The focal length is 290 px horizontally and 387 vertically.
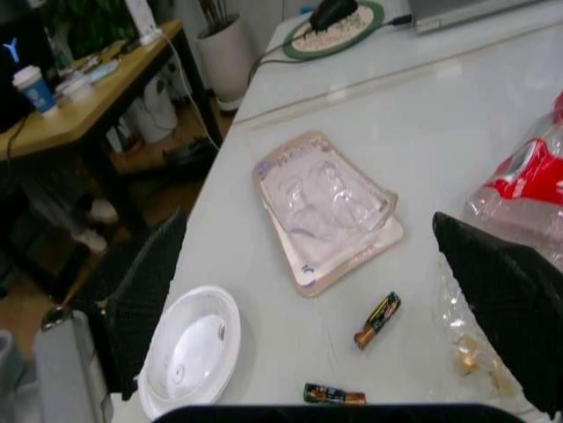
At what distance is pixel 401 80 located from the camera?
0.407 m

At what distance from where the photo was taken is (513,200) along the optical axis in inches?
8.28

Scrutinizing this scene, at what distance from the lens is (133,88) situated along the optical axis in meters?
1.108

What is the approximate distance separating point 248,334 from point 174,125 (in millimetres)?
2613

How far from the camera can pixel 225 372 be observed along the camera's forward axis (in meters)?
0.218

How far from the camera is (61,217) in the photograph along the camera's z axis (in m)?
1.574

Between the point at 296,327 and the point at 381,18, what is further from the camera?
the point at 381,18

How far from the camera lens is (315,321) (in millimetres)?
236

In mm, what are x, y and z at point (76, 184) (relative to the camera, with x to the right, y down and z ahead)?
(-1174, -107, 1625)

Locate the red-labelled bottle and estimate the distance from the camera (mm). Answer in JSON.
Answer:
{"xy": [528, 190], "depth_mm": 209}

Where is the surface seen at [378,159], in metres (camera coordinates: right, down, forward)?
(0.115, -0.043, 0.324)

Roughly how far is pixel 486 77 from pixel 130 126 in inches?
110.36

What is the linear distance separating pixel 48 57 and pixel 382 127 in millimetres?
1583

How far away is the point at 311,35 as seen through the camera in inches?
24.27

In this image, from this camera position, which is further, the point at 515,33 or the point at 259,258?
the point at 515,33

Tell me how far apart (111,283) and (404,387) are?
18.7 centimetres

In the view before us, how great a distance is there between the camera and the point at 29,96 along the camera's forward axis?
40.35 inches

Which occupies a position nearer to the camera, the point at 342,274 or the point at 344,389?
the point at 344,389
